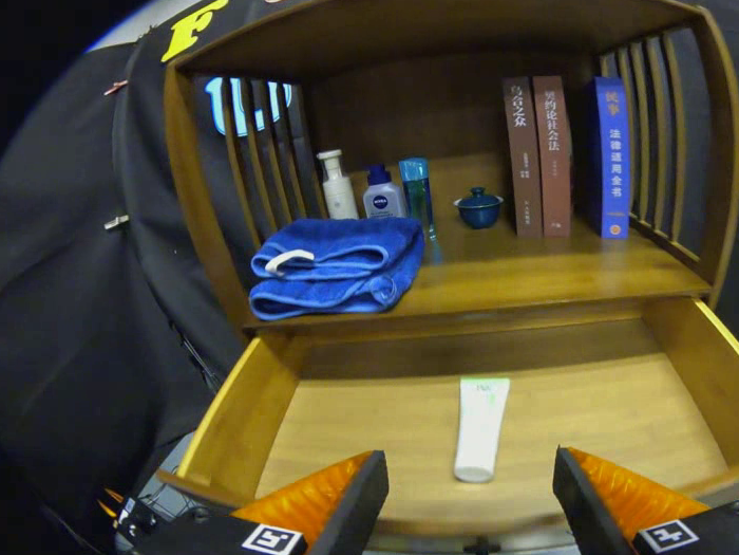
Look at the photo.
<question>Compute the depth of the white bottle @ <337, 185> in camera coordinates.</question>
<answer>50.8 centimetres</answer>
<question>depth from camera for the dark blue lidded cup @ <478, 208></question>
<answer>47.5 centimetres</answer>
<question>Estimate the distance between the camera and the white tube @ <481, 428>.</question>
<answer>28.9 centimetres</answer>
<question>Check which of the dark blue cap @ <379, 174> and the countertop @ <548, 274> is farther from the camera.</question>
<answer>the dark blue cap</answer>
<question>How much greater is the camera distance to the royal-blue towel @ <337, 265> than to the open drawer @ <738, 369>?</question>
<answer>21.1 centimetres</answer>
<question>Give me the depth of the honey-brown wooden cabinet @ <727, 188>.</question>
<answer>17.6 centimetres</answer>
